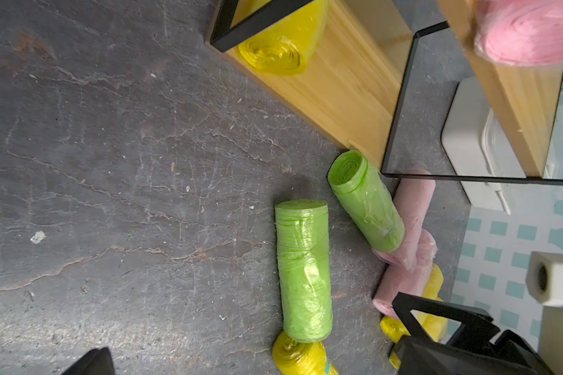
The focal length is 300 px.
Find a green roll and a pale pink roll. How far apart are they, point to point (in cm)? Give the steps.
Green roll: at (299, 215), depth ~ 28.1 cm
Pale pink roll: at (403, 281), depth ~ 42.5 cm
Difference in the image plane ~ 19.6 cm
Depth difference = 42.5 - 28.1 = 14.4 cm
Straight-line distance = sqrt(difference in the image plane**2 + depth difference**2) = sqrt(19.6**2 + 14.4**2) = 24.3 cm
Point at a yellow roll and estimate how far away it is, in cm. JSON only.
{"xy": [302, 362], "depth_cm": 29.9}
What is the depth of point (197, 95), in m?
0.248
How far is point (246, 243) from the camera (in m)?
0.293
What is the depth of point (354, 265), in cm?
40.9
